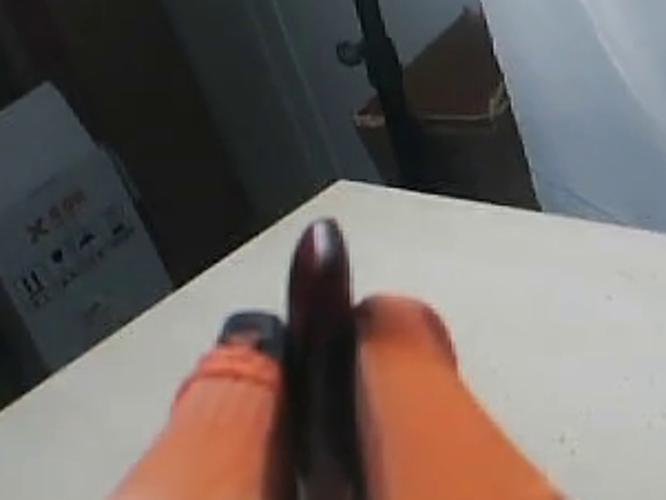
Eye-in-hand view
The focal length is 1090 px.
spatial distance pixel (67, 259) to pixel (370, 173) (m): 0.41
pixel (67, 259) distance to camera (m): 1.40
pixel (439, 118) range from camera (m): 0.86
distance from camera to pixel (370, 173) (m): 1.48
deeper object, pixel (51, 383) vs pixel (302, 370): pixel (51, 383)
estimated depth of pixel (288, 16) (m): 1.44
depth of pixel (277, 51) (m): 1.50
